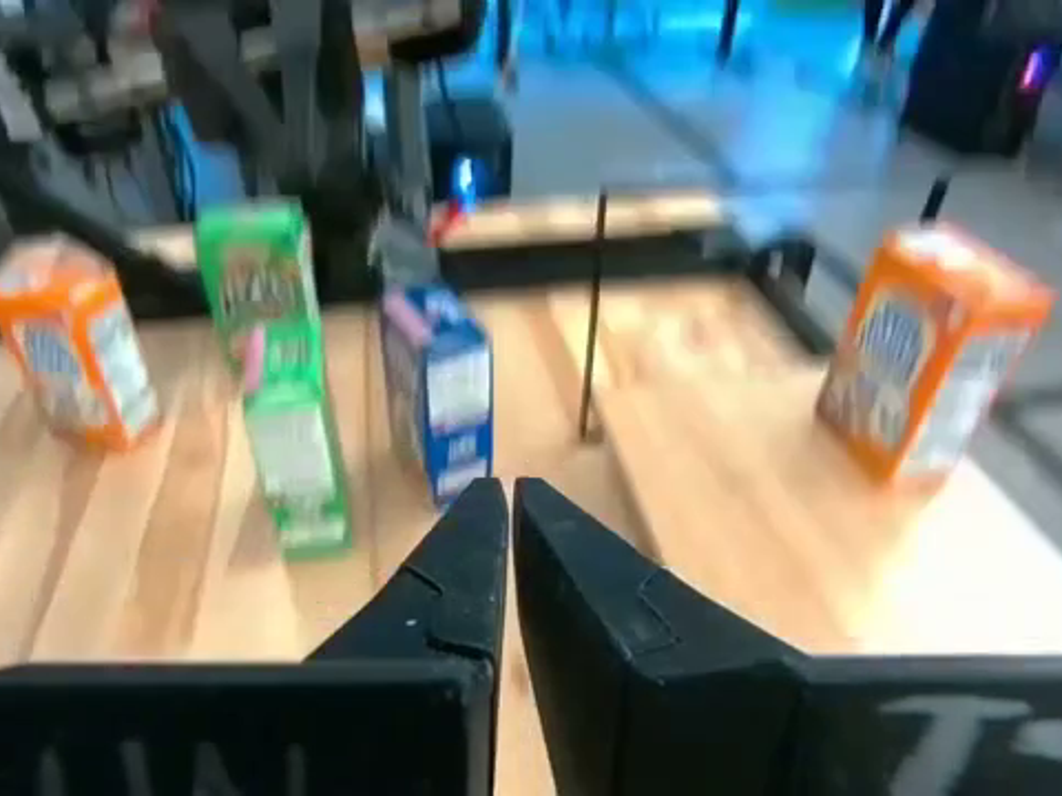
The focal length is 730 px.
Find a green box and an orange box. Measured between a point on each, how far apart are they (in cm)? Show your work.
Green box: pixel (253, 239), depth: about 51.3 cm
Orange box: pixel (952, 308), depth: about 33.6 cm
Offset across the image: about 38.3 cm
Depth offset = 51.3 - 33.6 = 17.7 cm
Distance = sqrt(offset across the image^2 + depth offset^2) = sqrt(38.3^2 + 17.7^2) = 42.2 cm
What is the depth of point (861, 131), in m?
3.221
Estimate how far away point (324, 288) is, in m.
0.646
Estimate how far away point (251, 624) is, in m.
0.395
